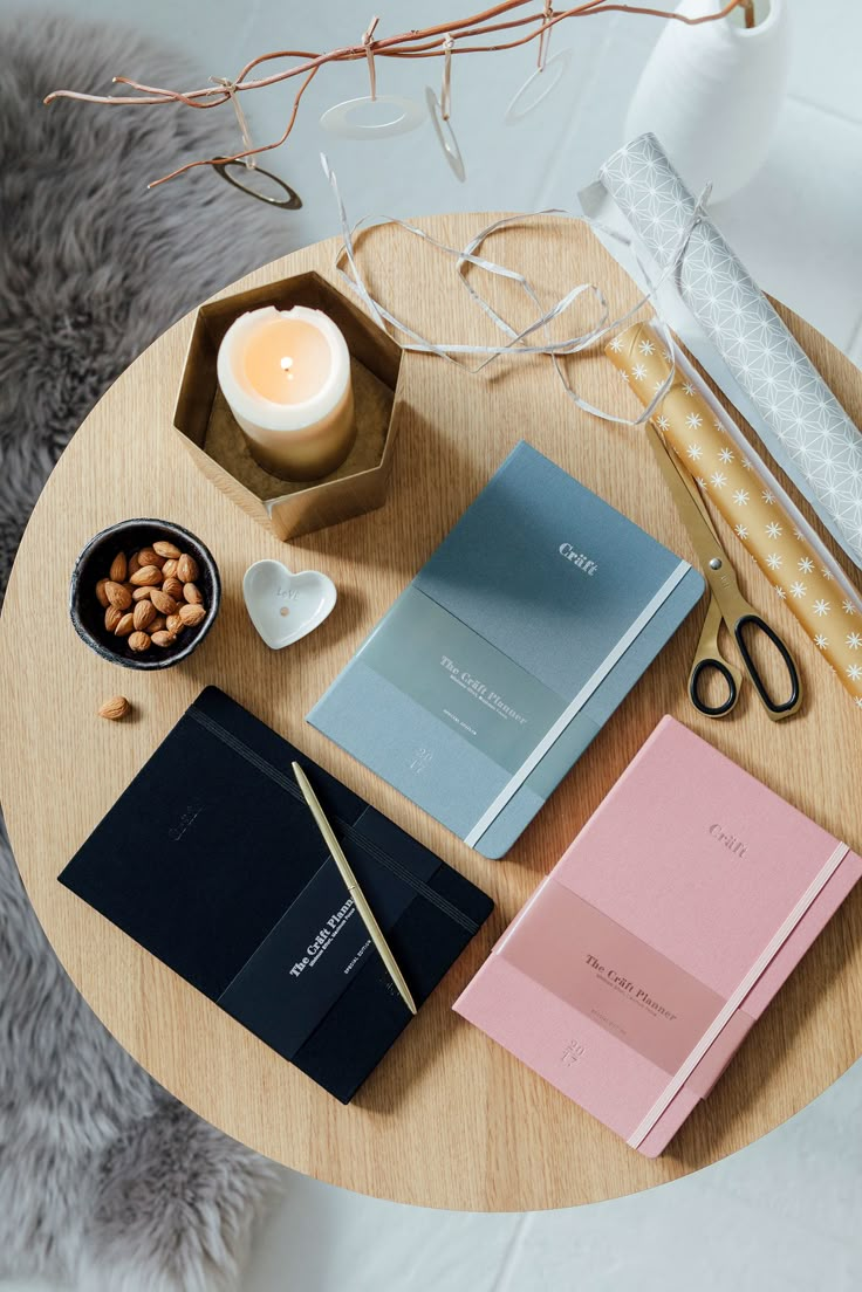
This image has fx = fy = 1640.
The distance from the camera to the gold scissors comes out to 0.96 metres.
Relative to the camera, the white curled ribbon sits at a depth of 0.98 metres.
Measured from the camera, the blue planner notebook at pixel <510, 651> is 0.95 metres away.
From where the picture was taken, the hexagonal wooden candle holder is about 0.92 metres away.
